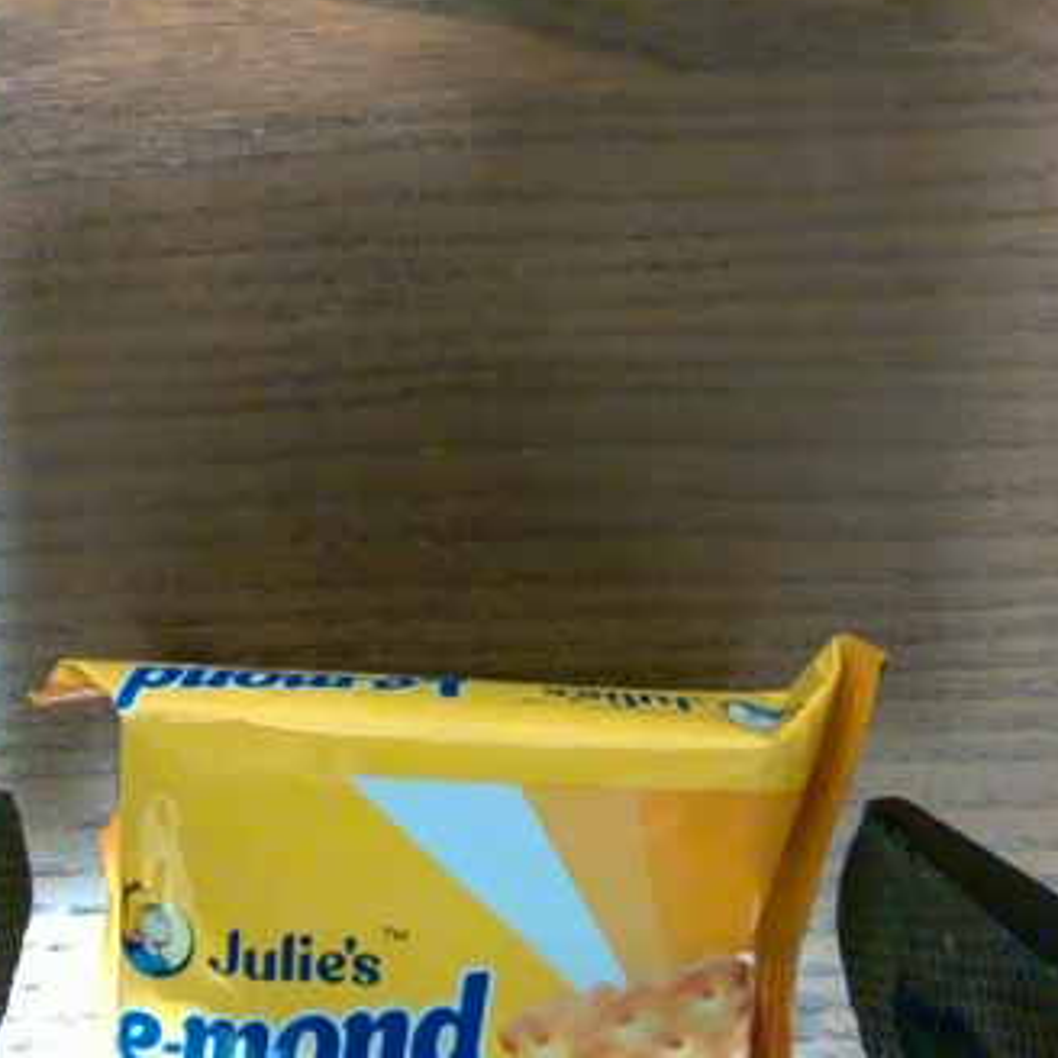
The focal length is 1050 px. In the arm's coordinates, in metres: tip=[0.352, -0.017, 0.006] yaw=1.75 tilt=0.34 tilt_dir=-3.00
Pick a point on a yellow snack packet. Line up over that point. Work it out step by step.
Yellow snack packet: at (453, 866)
Going straight down, the gripper lands at: (417, 849)
Gap right in the picture ≈ 0.003 m
Gap up in the picture ≈ 0.002 m
Picture right, in the arm's axes = (cos(yaw), sin(yaw)) = (cos(1.75), sin(1.75)) = (-0.178, 0.984)
Picture up, in the arm's axes = (-sin(yaw), cos(yaw)) = (-0.984, -0.178)
Move = gap right · picture right + gap up · picture up = 0.003 · (-0.178, 0.984) + 0.002 · (-0.984, -0.178) = (-0.003, 0.003) m
Target = tip + move = (0.352, -0.017) + (-0.003, 0.003) = (0.349, -0.014) m
Distance to move = √((-0.003)² + 0.003²) = 0.004 m
Already lined up (within 0.02 m)? 0.004 < 0.02, so yes
